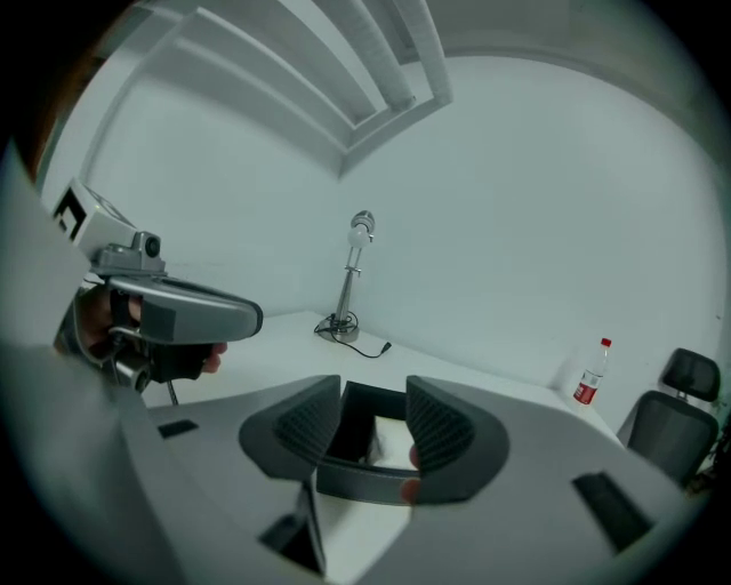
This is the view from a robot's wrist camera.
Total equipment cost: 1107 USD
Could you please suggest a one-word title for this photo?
Workspace
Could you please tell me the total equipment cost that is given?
1107 USD
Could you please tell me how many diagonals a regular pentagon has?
A regular pentagon has five diagonals.
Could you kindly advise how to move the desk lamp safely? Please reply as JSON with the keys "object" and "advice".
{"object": "desk lamp", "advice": "Hold it by the base or lower stem, keep clear of the bulb, and gather the loose cord first."}
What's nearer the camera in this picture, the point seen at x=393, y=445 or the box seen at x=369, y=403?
The point seen at x=393, y=445 is nearer the lens.
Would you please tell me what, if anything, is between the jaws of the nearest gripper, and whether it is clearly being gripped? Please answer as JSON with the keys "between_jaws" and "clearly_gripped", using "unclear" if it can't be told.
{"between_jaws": "a black, open box-like object with something white inside", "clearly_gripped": "unclear"}
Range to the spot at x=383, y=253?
Approximately 68.5 cm.
